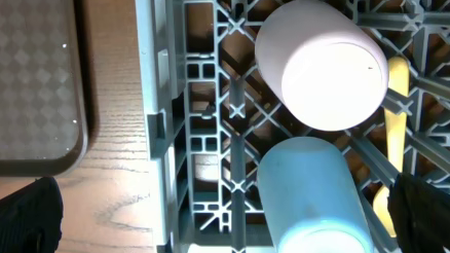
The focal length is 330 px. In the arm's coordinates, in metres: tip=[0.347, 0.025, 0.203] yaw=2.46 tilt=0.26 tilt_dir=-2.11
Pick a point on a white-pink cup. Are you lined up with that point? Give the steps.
White-pink cup: pixel (321, 61)
Going straight down, the gripper lands at: (228, 85)
Error right in the picture ≈ 0.049 m
Error up in the picture ≈ 0.032 m
Picture right, in the arm's axes = (cos(yaw), sin(yaw)) = (cos(2.46), sin(2.46)) = (-0.777, 0.630)
Picture up, in the arm's axes = (-sin(yaw), cos(yaw)) = (-0.630, -0.777)
Move = error right * picture right + error up * picture up = 0.049 * (-0.777, 0.630) + 0.032 * (-0.630, -0.777) = (-0.058, 0.006) m
New position = tip + move = (0.347, 0.025) + (-0.058, 0.006) = (0.289, 0.031) m
Distance to move = sqrt((-0.058)^2 + 0.006^2) = 0.058 m
Lined up (within 0.02 m)? 0.058 >= 0.02, so no
